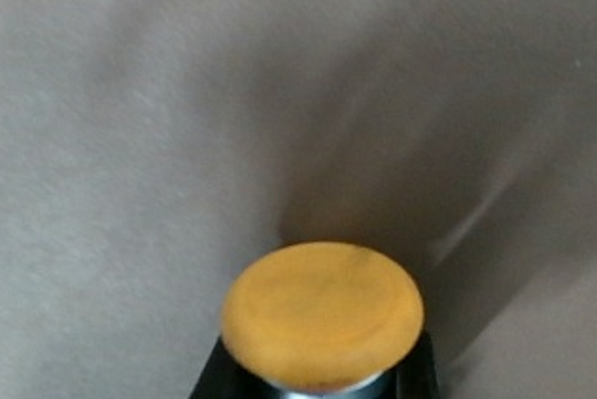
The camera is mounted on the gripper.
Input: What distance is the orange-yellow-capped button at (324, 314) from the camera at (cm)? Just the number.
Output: 13.5
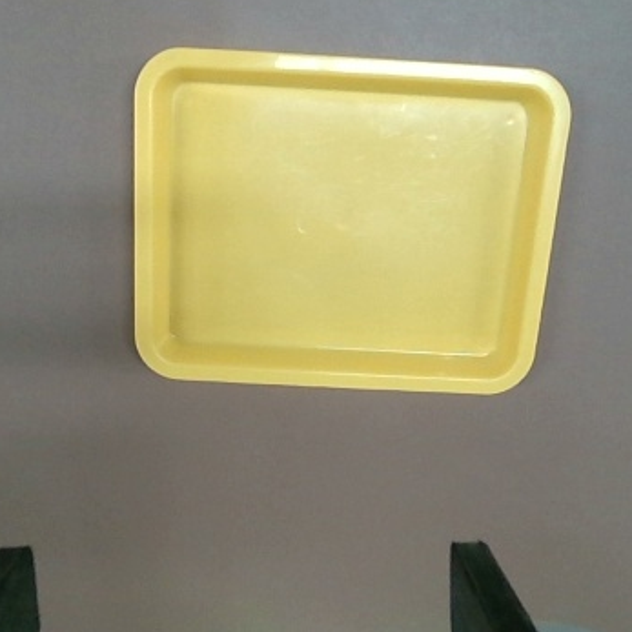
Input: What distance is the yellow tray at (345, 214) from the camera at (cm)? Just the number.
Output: 58.3
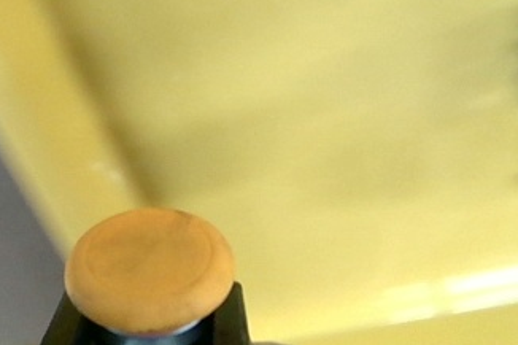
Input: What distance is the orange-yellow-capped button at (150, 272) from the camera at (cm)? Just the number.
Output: 14.1
